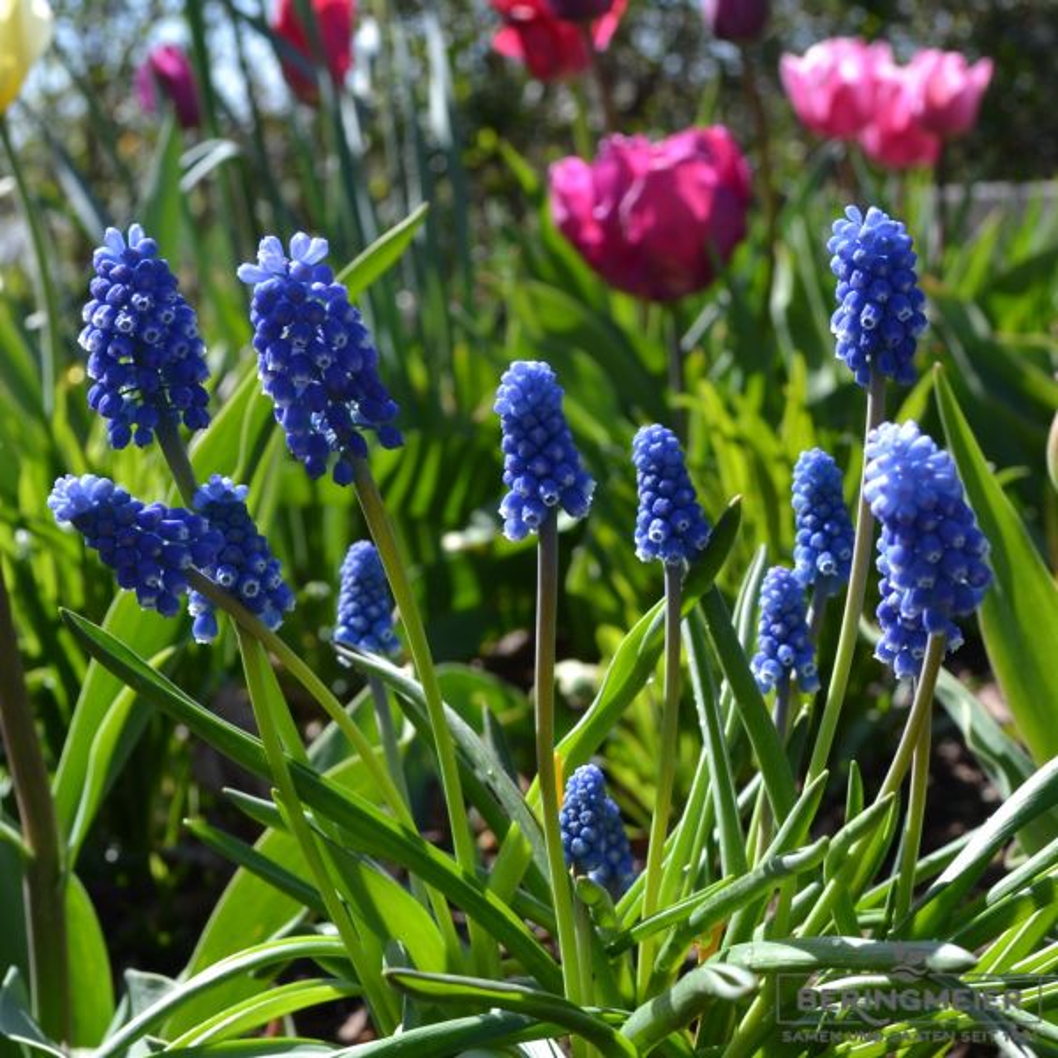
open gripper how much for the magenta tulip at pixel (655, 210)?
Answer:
7.1 cm
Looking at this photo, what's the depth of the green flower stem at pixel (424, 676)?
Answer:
42.9 cm
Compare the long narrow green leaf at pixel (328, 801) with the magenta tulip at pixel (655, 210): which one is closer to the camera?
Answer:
the long narrow green leaf
